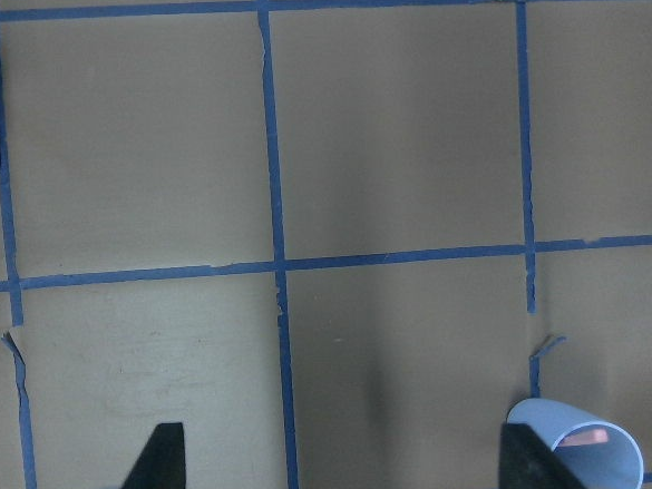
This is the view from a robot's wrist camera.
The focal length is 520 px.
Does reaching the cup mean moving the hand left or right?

Right.

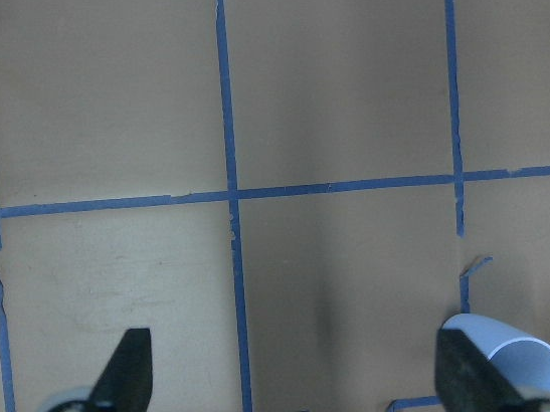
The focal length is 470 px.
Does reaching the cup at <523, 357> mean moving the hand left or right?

Right.

